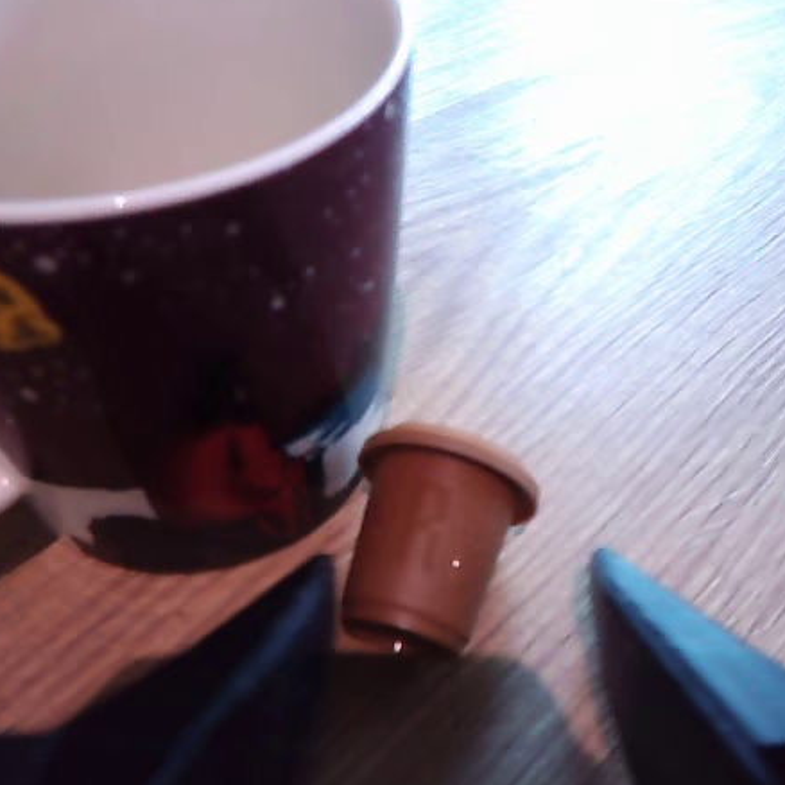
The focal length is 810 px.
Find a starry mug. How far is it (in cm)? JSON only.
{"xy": [124, 207], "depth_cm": 7.8}
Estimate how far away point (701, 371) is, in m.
0.178
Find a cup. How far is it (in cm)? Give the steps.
Position in the image: (450, 493)
Edges: (427, 650), (455, 431)
Apparent size = √((455 − 427)² + (650 − 431)²) = 221 px
Actual size ≈ 2.9 cm
Depth = focal length × actual size / apparent size = 810 × 2.9 / 221 = 10.6 cm
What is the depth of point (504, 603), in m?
0.140
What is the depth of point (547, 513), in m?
0.152
